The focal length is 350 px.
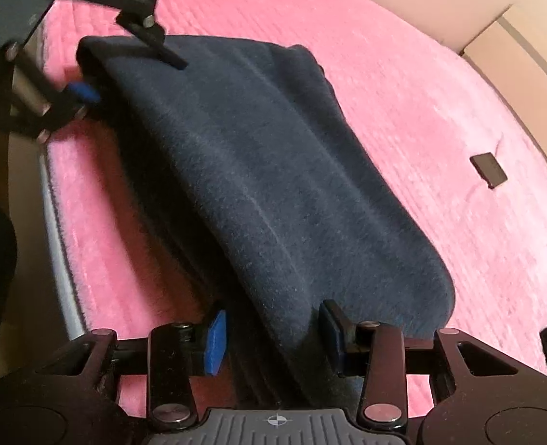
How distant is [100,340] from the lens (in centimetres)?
8.2

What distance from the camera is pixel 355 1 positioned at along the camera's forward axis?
813mm

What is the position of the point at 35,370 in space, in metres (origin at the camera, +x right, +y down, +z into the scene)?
(-0.053, 0.033, 0.062)

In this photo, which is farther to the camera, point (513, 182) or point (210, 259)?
point (513, 182)

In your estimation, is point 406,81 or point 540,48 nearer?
point 406,81

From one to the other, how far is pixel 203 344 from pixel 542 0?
2167mm

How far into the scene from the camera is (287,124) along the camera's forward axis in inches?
8.38

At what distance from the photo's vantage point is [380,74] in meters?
0.490

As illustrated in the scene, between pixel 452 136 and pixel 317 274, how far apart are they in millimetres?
470

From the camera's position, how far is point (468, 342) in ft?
0.258

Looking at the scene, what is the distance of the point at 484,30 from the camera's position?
1.468m

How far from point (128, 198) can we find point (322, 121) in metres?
0.138

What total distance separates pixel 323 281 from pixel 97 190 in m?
0.115

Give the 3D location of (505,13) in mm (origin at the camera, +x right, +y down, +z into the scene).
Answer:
(1260, -1119, 1387)

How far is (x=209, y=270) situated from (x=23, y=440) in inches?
4.15

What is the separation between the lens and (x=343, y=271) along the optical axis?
170 mm

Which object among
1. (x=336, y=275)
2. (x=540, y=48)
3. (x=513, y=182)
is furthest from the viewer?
(x=540, y=48)

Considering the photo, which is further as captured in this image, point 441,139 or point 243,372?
point 441,139

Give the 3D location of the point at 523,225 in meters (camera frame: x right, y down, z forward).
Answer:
(0.425, 0.007, 0.503)

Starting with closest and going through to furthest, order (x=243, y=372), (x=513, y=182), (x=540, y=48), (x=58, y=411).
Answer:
(x=58, y=411) < (x=243, y=372) < (x=513, y=182) < (x=540, y=48)

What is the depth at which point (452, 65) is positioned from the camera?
107.7cm

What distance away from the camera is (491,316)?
28.0cm

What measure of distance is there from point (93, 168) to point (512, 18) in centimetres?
212.1
